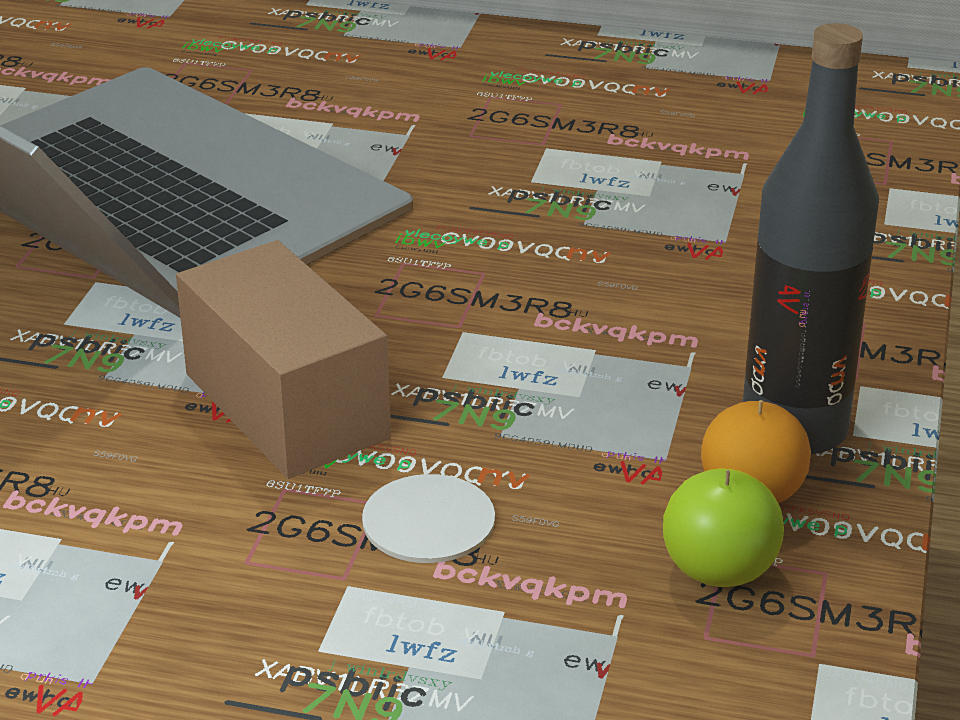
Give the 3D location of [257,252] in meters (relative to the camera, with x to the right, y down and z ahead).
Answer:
(-0.160, -0.077, 1.412)

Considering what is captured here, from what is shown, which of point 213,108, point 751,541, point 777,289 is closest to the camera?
point 751,541

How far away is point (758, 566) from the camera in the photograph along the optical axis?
1215 millimetres

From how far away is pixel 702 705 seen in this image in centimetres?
115.9

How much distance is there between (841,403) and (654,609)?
22.1 centimetres

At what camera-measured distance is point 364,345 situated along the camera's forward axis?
131.7cm

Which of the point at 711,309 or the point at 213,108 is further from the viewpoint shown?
the point at 213,108

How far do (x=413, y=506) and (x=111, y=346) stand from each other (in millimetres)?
304

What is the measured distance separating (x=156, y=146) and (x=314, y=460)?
47.2 centimetres

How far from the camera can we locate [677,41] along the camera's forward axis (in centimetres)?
190.1

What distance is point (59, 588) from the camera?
49.03 inches

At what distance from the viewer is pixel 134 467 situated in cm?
134.8

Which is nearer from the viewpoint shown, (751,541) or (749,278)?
(751,541)

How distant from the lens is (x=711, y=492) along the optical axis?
121.5cm

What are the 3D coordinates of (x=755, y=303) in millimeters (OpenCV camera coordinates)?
(186, -38, 1324)

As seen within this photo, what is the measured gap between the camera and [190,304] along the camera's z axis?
1384 millimetres

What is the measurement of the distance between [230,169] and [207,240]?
0.388 feet
